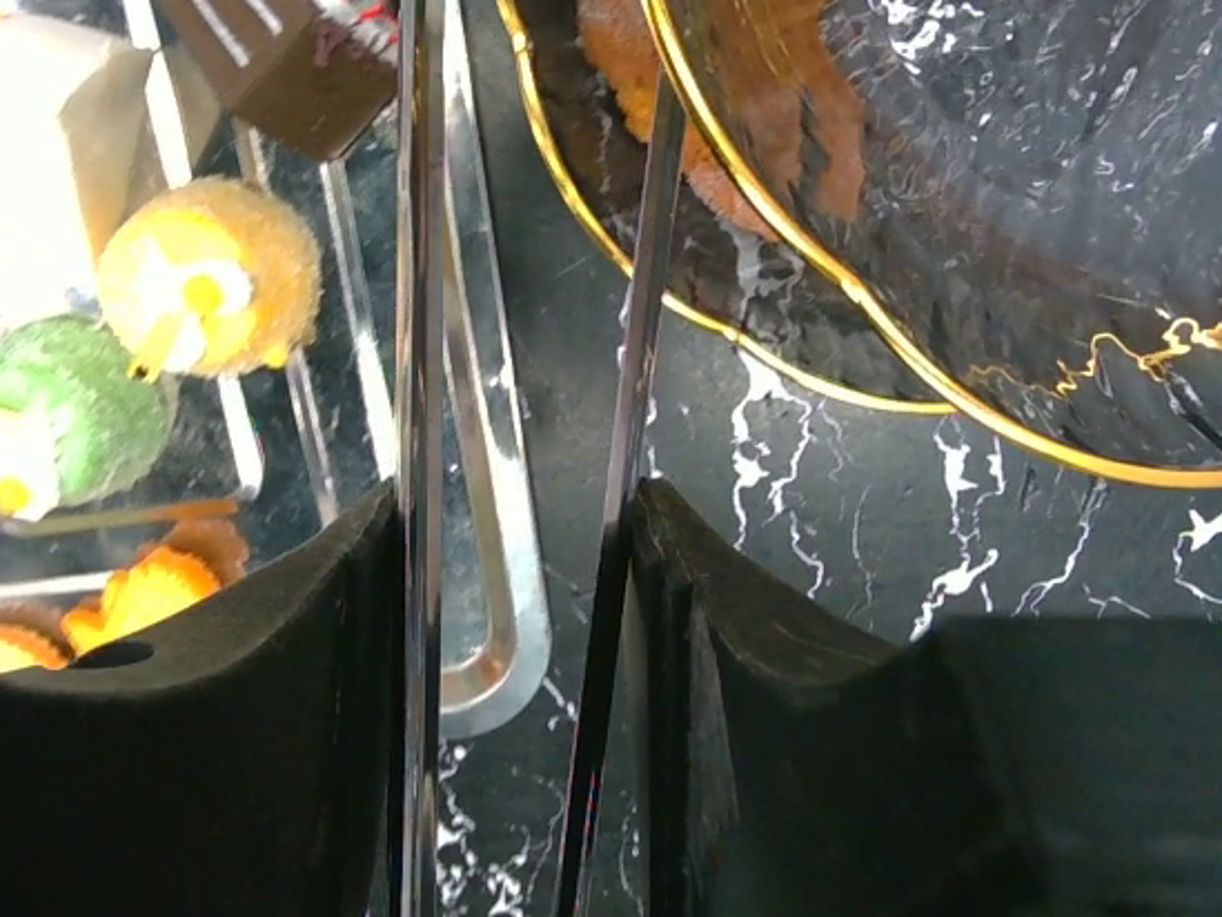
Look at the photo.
In this image, is the small cake at <208, 281> narrower than 3 cm? (yes/no)
No.
Depth to the small cake at <208, 281>, please. I need it in cm.
The depth is 22.0 cm.
